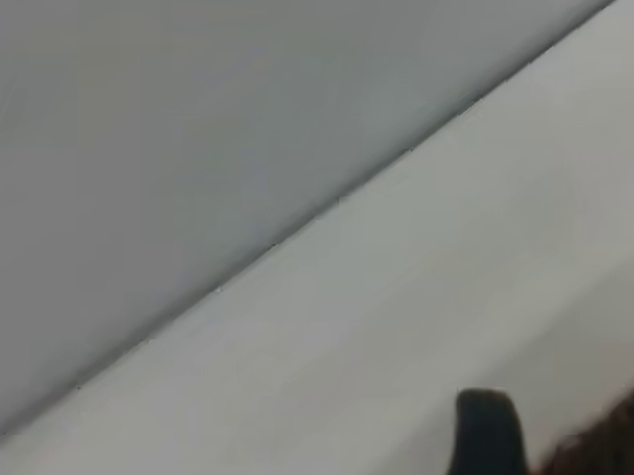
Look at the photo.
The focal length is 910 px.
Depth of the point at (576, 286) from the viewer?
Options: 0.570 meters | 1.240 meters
0.570 meters

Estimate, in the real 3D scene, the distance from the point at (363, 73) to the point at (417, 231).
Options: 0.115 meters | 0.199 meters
0.115 meters

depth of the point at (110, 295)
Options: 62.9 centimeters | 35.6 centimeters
62.9 centimeters

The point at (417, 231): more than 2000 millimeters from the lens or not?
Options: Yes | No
No

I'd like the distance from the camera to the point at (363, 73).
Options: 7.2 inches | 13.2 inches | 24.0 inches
24.0 inches

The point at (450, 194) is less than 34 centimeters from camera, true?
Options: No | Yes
No

